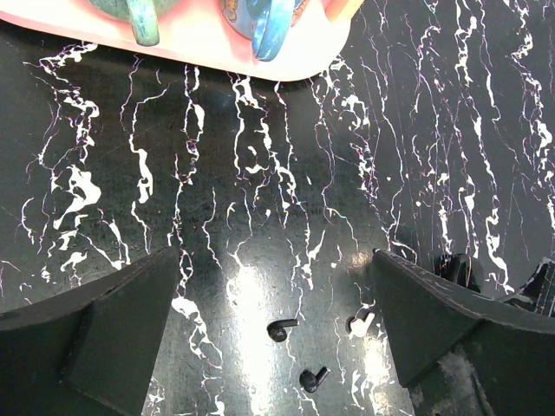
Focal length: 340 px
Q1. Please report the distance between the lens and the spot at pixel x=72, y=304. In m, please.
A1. Approximately 0.080 meters.

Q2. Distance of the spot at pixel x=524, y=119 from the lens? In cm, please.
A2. It's roughly 48.6 centimeters from the lens.

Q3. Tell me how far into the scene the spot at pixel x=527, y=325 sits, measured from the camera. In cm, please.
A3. 6.6 centimeters, roughly.

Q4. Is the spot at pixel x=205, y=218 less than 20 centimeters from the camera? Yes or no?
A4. no

